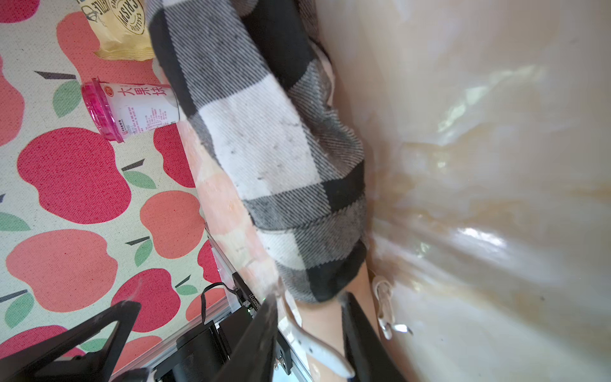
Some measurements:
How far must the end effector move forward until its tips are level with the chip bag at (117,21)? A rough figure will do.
Roughly 27 centimeters.

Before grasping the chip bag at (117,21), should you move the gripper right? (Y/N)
N

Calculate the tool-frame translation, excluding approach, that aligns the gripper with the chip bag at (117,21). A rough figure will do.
Left 24 centimeters; up 14 centimeters.

